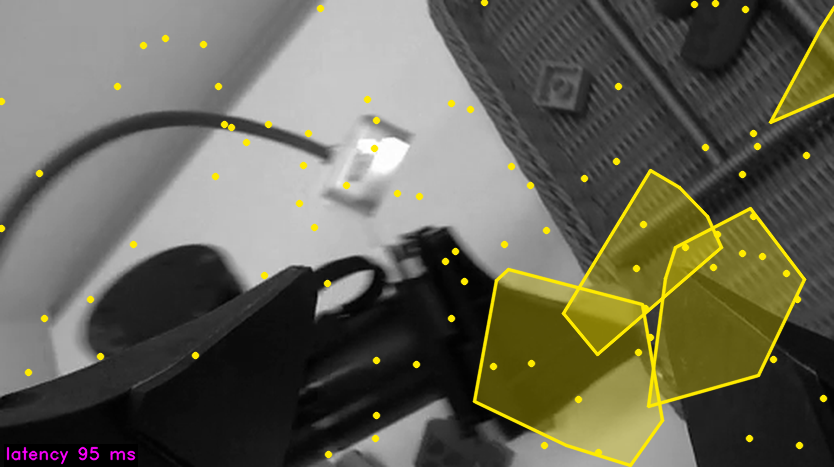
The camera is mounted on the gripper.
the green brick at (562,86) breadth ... 4 centimeters
